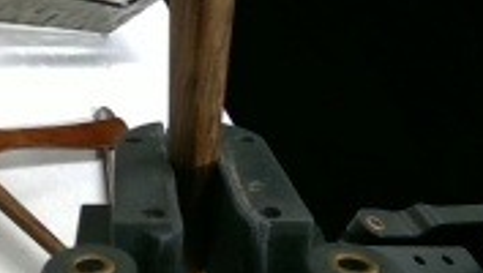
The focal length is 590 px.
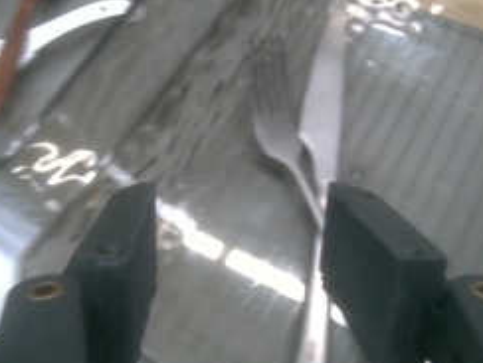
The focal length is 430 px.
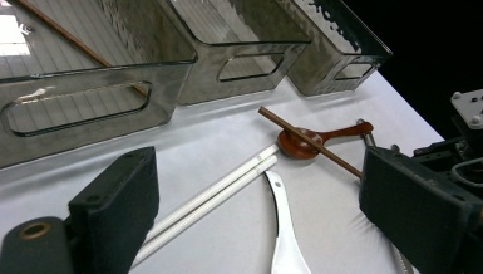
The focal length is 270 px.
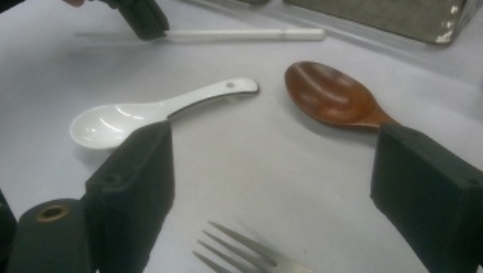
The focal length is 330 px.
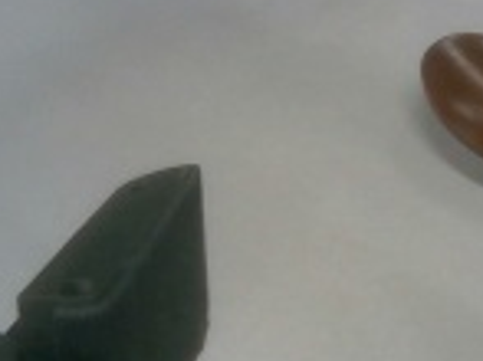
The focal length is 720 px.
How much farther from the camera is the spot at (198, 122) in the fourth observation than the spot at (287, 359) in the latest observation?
4.8 cm.

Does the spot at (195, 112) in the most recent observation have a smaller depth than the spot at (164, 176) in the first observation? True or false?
False.

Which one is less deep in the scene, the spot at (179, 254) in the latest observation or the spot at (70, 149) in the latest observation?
The spot at (179, 254) in the latest observation.

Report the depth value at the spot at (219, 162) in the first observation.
9.4 cm.

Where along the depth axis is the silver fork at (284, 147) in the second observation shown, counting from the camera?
23.1 cm.

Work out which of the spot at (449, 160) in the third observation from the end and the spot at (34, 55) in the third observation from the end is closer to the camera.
The spot at (34, 55) in the third observation from the end.

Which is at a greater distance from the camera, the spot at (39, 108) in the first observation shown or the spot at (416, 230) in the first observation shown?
The spot at (39, 108) in the first observation shown.

